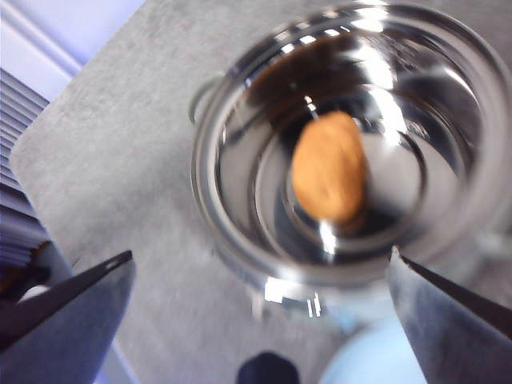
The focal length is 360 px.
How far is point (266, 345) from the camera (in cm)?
35.4
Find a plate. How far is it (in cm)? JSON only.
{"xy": [376, 360], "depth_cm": 30.5}
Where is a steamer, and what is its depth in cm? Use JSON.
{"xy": [216, 200], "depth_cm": 29.3}
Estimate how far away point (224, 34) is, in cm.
56.1
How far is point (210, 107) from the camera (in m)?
0.32
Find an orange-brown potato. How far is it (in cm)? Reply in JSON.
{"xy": [328, 168], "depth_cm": 28.4}
